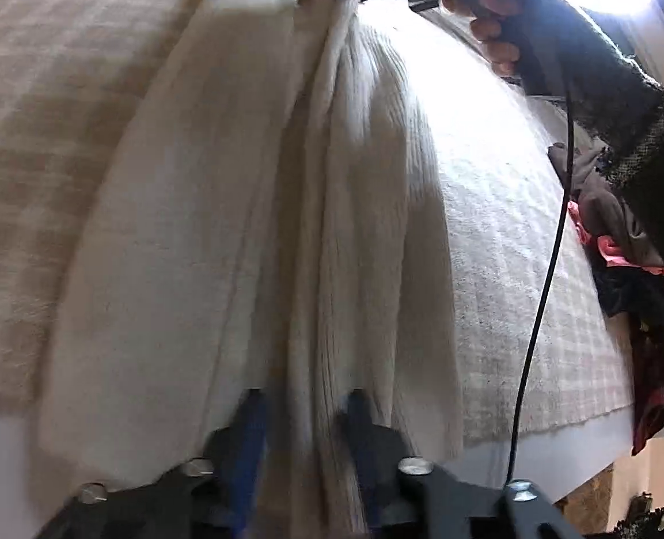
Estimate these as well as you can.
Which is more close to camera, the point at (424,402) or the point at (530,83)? Looking at the point at (424,402) and the point at (530,83), what sits nearer the lens is the point at (424,402).
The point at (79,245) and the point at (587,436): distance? A string stretched from the point at (79,245) to the point at (587,436) would measure 417 millimeters.
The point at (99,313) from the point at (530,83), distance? The point at (99,313) and the point at (530,83) sit about 272 millimeters from each other.
